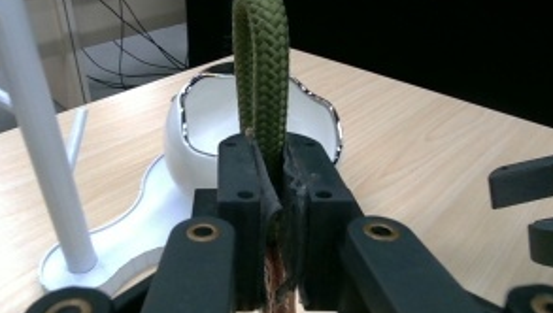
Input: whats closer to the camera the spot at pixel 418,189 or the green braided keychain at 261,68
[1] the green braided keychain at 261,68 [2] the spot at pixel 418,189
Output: 1
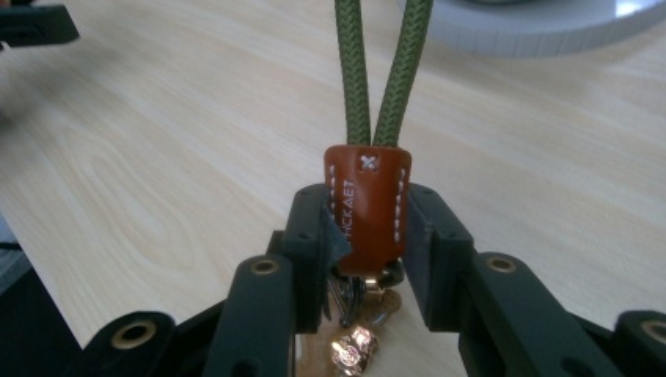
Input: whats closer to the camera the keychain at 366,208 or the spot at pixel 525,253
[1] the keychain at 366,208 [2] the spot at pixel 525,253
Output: 1
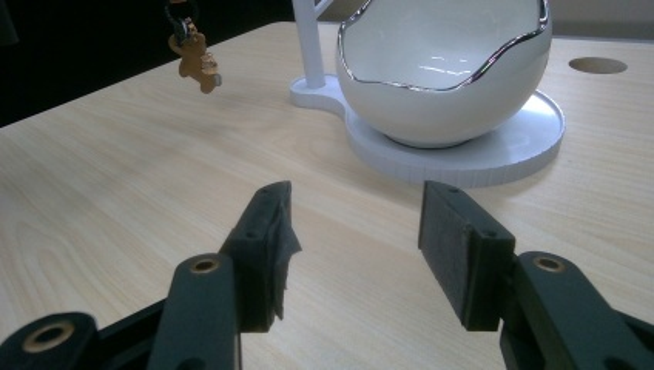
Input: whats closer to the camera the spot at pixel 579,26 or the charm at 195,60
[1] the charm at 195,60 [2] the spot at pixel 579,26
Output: 1
